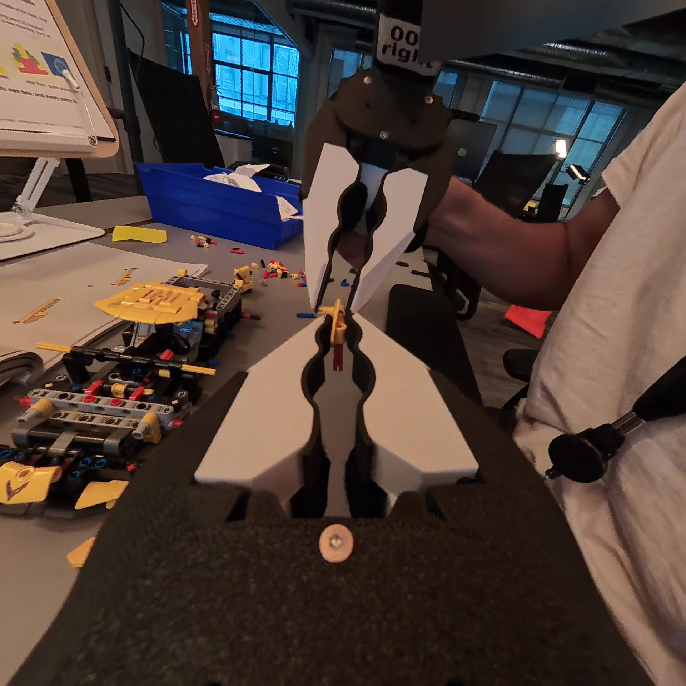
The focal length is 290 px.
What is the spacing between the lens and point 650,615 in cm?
16.1

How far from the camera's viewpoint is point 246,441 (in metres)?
0.072

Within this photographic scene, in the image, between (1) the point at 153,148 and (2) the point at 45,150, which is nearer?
(2) the point at 45,150

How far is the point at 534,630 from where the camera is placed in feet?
0.134

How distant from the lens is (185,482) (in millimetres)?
63

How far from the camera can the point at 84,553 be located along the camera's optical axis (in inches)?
5.46

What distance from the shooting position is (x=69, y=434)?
0.165 meters

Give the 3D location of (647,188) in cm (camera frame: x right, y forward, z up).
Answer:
(24.4, 23.1, 12.4)

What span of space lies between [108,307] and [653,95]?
7786 millimetres

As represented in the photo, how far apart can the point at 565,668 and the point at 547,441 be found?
28.2cm

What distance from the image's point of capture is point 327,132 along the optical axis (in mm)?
177

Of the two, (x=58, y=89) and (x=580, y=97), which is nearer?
(x=58, y=89)

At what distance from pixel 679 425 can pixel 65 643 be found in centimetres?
26.4

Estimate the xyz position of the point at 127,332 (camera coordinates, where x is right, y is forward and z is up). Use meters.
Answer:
(-0.189, 0.253, 0.009)

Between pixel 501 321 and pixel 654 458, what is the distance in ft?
7.916

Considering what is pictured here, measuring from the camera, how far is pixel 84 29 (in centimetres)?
329.2

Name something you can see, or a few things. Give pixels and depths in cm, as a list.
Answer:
- blue plastic bin [219,208]: 54.8 cm
- white document stand [48,74]: 37.7 cm
- white shirt [612,334]: 22.9 cm
- red pin [338,357]: 13.9 cm

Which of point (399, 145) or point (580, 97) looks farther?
point (580, 97)
